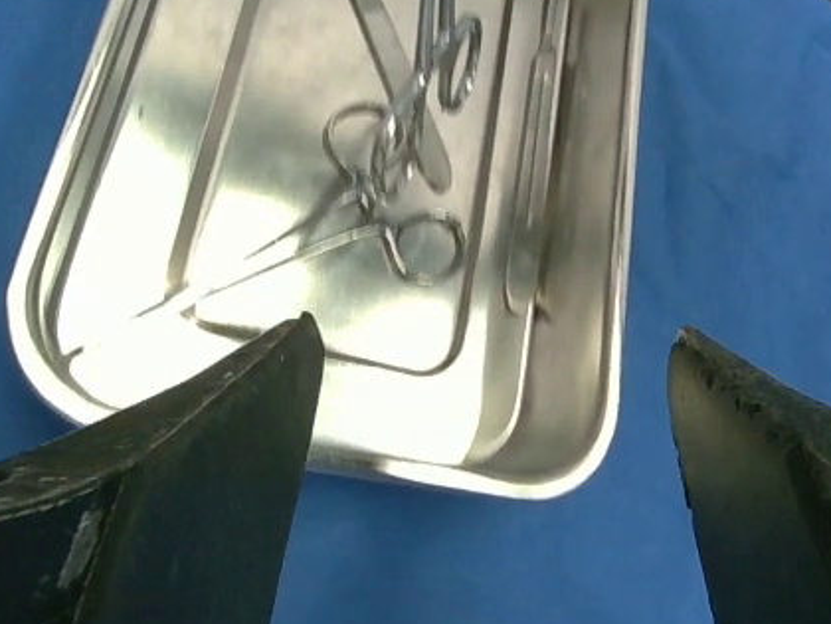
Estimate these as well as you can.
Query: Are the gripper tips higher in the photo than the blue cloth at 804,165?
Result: No.
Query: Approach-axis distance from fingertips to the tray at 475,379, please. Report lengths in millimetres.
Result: It's 49 millimetres.
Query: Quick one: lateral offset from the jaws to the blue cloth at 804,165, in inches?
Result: Probably 5.6 inches right.
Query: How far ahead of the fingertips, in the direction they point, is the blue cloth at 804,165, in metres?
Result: Around 0.176 metres forward.
